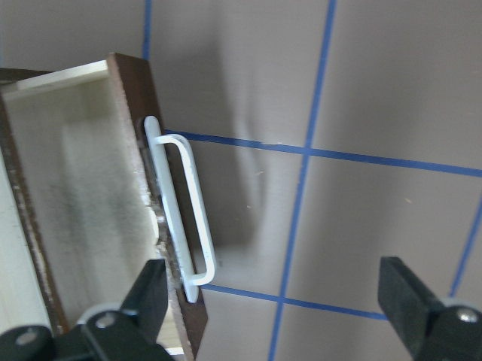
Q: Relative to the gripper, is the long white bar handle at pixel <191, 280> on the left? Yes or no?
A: Yes
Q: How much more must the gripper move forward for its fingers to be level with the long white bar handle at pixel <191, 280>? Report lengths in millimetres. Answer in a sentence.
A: Along the gripper's pointing direction, the long white bar handle at pixel <191, 280> lies ahead of the fingertips by 186 millimetres.
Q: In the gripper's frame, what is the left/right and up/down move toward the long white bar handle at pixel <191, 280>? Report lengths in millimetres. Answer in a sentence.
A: The sideways and vertical offset from the gripper's axis to the long white bar handle at pixel <191, 280> is 73 millimetres left and 107 millimetres down.
